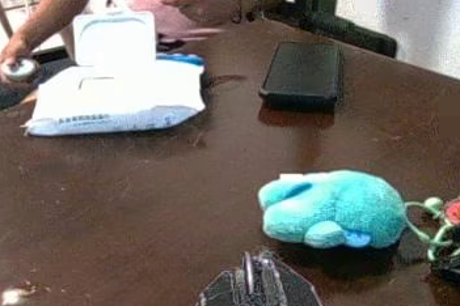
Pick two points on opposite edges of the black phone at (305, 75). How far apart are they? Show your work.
Actual size: about 7.5 cm
Opposite edges: (266, 75), (340, 75)
Size in the image = 340 - 266 = 74 px
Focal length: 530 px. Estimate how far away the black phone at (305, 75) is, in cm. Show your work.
Depth = focal length * actual size / size in the image = 530 * 7.5 / 74 = 53.7 cm
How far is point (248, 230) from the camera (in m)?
0.379
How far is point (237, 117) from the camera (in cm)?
51.6
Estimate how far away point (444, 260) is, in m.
0.334
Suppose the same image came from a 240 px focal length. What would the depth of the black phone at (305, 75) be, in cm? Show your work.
Depth = focal length * actual size / size in the image = 240 * 7.5 / 74 = 24.3 cm
